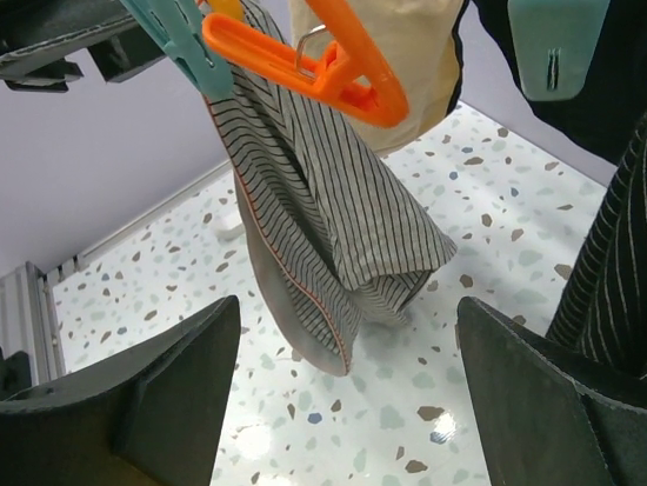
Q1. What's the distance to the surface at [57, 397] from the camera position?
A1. around 0.071 metres

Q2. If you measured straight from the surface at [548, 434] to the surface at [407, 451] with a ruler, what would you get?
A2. around 0.403 metres

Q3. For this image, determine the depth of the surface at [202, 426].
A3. around 0.114 metres

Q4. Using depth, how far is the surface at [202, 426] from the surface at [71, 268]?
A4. around 0.791 metres

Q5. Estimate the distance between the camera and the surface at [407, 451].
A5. around 0.442 metres

